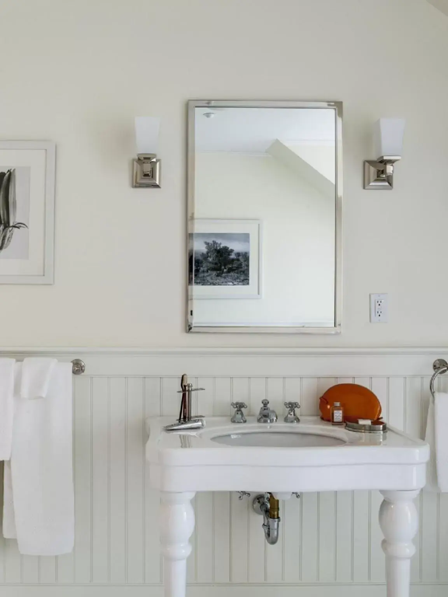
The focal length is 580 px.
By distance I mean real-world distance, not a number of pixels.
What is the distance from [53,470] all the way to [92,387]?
0.28 metres

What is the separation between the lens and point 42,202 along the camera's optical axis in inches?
75.7

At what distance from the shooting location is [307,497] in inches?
76.7

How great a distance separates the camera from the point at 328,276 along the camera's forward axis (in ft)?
6.40

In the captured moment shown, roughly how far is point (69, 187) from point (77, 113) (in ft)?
0.81

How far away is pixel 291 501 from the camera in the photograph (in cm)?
194

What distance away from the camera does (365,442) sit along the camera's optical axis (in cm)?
156

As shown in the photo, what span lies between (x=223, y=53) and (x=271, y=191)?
49cm

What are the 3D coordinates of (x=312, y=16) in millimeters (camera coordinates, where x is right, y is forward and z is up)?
(299, 1953, 954)

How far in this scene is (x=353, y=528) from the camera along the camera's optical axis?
195 cm

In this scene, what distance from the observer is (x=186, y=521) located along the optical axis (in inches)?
57.7

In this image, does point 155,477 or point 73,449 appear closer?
point 155,477

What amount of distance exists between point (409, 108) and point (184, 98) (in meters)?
0.76

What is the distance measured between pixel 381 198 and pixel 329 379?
640 millimetres

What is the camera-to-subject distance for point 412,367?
1.95 m

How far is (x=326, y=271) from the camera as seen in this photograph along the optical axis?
6.40ft

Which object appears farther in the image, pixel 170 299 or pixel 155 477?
pixel 170 299

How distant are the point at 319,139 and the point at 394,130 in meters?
0.24

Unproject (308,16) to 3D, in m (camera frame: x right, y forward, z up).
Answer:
(0.29, 1.95, 0.95)

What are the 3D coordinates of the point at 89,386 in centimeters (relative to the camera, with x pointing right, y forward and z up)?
(-45, 193, -29)

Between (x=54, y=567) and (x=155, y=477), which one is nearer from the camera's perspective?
(x=155, y=477)
